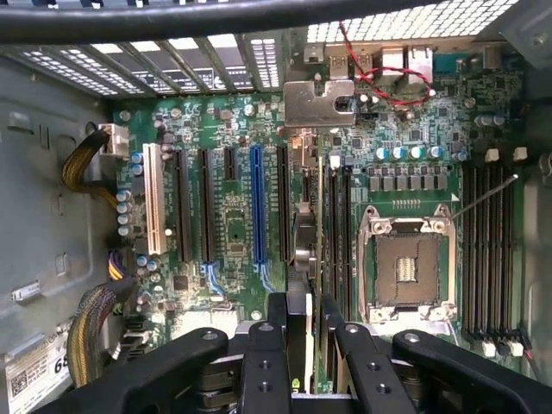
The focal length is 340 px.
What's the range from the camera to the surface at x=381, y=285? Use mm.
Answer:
267
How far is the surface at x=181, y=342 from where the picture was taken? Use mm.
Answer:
99
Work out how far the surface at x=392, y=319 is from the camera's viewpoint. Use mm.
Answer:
265
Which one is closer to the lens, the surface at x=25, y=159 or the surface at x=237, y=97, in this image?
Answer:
surface at x=25, y=159
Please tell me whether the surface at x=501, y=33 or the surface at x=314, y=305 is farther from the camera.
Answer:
surface at x=501, y=33
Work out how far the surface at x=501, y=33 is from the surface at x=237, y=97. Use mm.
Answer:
181
